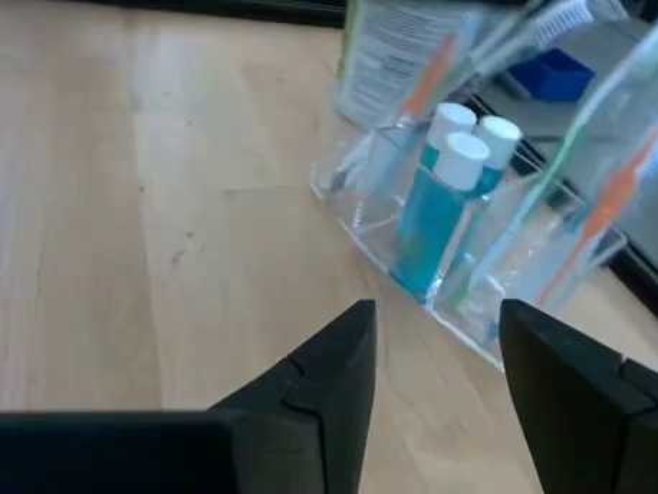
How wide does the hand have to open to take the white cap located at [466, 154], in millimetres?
21 mm

